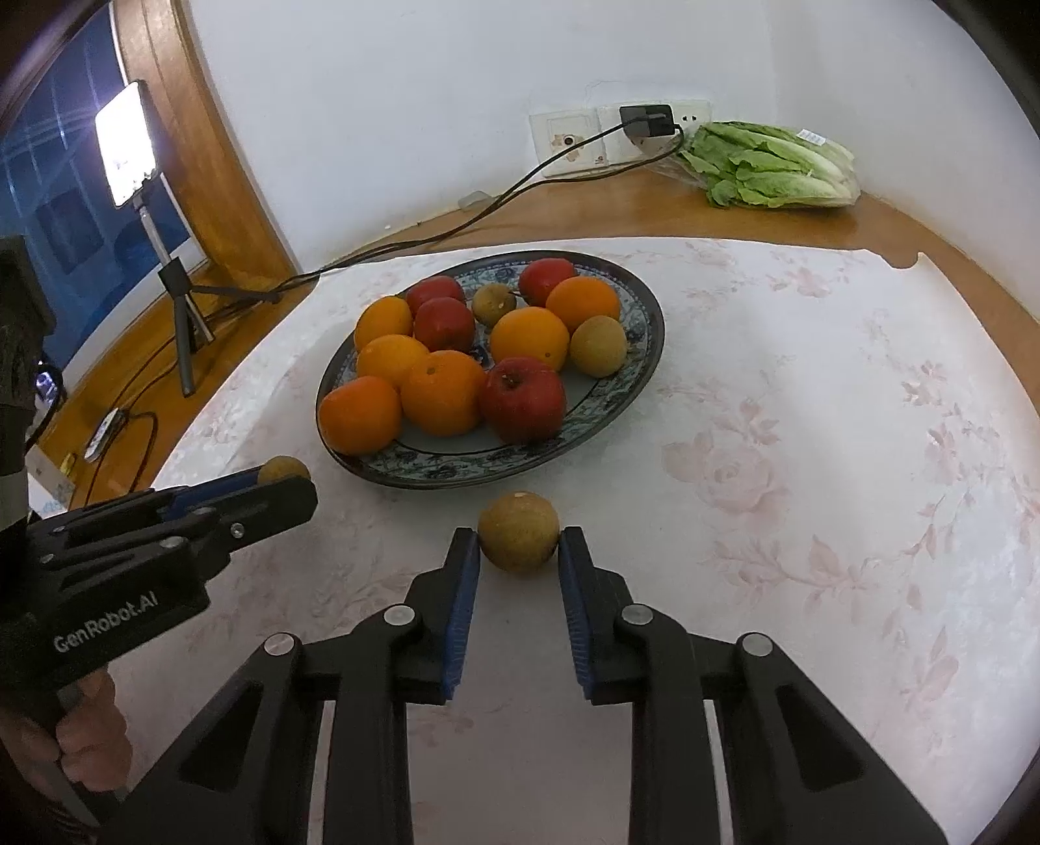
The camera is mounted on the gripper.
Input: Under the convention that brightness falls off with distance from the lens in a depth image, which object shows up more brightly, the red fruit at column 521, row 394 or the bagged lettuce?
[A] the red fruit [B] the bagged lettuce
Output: A
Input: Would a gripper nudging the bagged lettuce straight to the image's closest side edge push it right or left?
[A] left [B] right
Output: B
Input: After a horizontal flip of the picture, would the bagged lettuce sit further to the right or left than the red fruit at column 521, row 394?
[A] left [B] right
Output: A
